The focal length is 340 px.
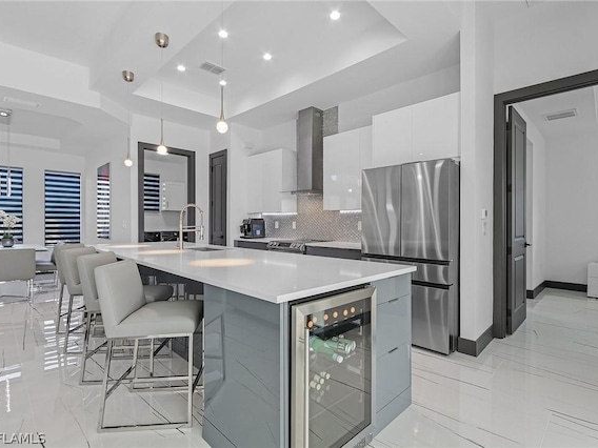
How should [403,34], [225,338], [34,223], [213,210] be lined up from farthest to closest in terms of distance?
[34,223]
[213,210]
[403,34]
[225,338]

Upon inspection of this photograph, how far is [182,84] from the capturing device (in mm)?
4927

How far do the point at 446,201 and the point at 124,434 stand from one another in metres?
2.83

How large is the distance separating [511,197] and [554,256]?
348 centimetres

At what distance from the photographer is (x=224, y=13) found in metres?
3.17

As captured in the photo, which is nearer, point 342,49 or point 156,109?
point 342,49

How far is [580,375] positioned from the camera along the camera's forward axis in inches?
100

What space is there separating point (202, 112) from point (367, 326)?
15.2ft

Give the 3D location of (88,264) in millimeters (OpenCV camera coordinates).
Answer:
(-1453, 281, 2386)

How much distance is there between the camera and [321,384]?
159 cm

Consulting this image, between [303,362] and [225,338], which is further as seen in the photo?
[225,338]

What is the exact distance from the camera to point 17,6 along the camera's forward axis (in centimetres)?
322

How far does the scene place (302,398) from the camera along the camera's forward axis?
1.44m

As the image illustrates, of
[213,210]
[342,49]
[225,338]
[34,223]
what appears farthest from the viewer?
[34,223]

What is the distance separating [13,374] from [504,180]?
4.63 m

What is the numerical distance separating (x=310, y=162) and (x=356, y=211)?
1.02 m

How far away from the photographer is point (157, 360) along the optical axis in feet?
9.58

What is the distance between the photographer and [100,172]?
268 inches

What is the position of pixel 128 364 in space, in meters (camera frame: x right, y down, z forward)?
(-1.41, 1.17, 2.85)

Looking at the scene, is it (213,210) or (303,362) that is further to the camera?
(213,210)

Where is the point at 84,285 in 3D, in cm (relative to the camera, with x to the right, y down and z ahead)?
(-150, 43, 241)

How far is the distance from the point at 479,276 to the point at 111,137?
6284 millimetres

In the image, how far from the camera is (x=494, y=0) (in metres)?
2.99
